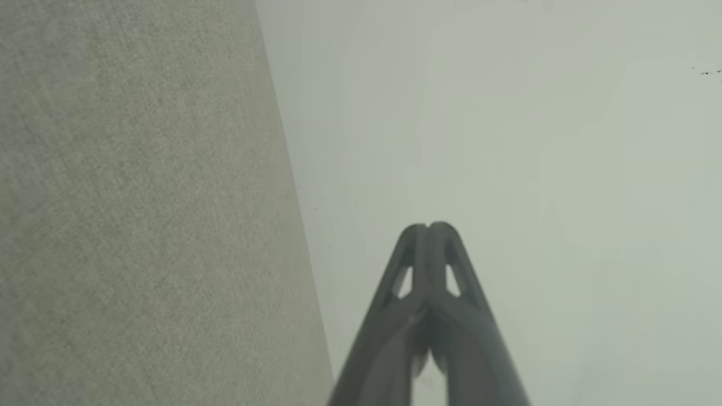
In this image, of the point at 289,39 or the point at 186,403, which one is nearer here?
the point at 186,403

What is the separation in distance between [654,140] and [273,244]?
1.716 feet

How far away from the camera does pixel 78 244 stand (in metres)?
0.192

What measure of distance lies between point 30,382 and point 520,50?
53.9 centimetres

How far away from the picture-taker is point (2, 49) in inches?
6.40

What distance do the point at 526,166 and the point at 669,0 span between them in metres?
0.268

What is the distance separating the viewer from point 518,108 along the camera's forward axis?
579 millimetres

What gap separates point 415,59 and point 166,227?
40.6 cm

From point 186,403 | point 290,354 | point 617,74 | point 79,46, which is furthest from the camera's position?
point 617,74

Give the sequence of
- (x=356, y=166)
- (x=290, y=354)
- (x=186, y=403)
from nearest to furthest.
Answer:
(x=186, y=403)
(x=290, y=354)
(x=356, y=166)

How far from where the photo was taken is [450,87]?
577 mm

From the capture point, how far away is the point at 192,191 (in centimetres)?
26.5

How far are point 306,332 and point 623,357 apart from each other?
67.9 cm

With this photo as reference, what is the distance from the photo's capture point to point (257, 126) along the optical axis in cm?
35.2

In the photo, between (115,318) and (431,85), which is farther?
(431,85)

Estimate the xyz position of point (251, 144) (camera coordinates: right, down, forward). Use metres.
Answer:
(-0.076, -0.041, 0.338)

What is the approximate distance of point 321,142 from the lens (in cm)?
64.6

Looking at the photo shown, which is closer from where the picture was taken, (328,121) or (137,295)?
(137,295)

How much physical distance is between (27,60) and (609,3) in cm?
54.5

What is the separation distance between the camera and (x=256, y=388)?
0.341 meters

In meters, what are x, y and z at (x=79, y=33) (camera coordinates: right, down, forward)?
(-0.107, -0.065, 0.193)

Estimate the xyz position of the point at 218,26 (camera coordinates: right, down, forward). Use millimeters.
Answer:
(-87, -109, 299)

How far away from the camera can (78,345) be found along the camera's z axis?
0.192 meters
